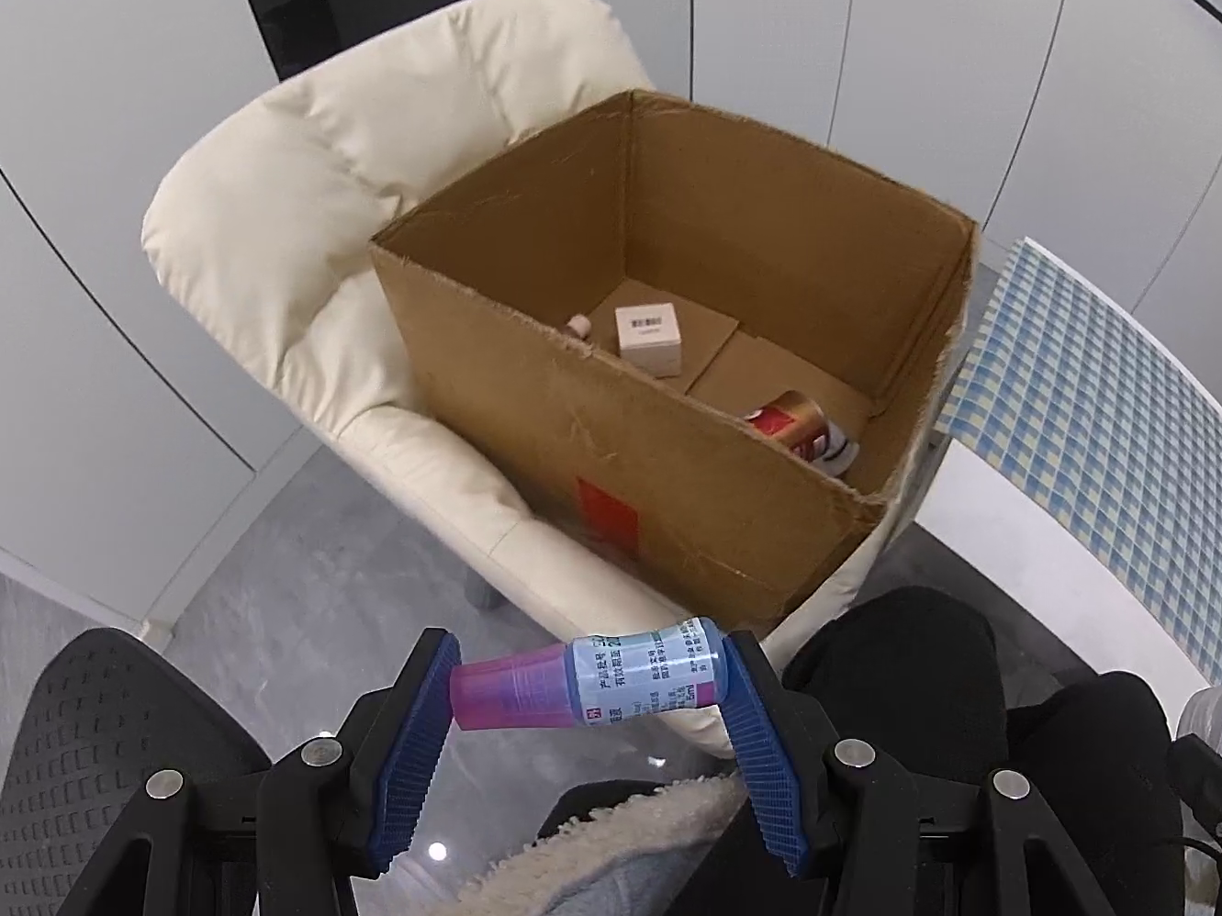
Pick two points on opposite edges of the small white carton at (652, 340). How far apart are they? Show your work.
Physical size ~ 5.3 cm
Endpoints: (618, 344), (681, 338)
Size in the image = sqrt((681 - 618)**2 + (344 - 338)**2) = 63 px
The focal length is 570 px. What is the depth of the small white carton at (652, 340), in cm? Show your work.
Depth = focal length * physical size / size in the image = 570 * 5.3 / 63 = 48.0 cm
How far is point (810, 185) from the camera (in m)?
0.36
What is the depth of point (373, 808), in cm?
6.8
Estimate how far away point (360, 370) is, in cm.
38.0
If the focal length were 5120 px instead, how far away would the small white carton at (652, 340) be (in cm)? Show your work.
Depth = focal length * physical size / size in the image = 5120 * 5.3 / 63 = 430.7 cm
